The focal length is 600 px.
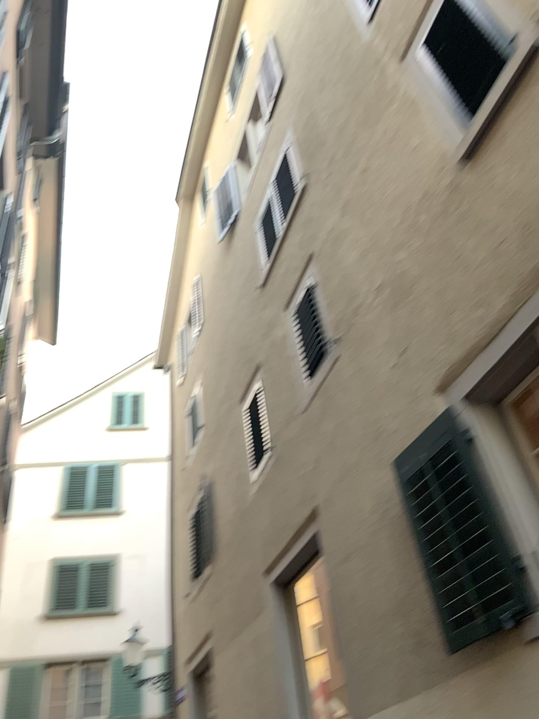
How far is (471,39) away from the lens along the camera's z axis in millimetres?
4406

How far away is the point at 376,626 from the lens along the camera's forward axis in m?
4.83

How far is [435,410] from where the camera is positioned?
4379 millimetres

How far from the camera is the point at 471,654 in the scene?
3736 mm

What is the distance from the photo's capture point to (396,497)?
4711 mm

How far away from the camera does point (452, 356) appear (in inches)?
168

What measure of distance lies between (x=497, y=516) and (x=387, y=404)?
1.48m

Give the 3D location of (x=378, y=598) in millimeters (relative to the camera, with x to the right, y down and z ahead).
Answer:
(864, 1916, 4809)

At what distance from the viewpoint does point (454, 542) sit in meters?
3.87

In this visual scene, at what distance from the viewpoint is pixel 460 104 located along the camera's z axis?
14.9ft

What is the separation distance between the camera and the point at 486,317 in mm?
3986

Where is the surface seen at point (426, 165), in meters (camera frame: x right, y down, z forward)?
(1.25, -1.54, 4.84)

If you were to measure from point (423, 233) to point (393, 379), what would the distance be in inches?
46.7

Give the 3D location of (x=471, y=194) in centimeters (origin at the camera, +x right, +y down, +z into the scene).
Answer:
(142, -116, 425)
